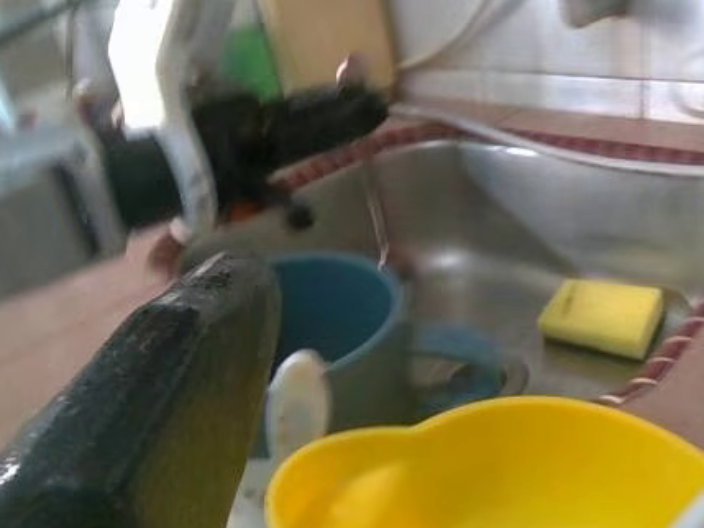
Q: How long is the yellow sponge at (x=599, y=315) physically?
A: 3.8 inches
Q: what is distance of the yellow sponge at (x=599, y=315) to the camera
A: 22.7 inches
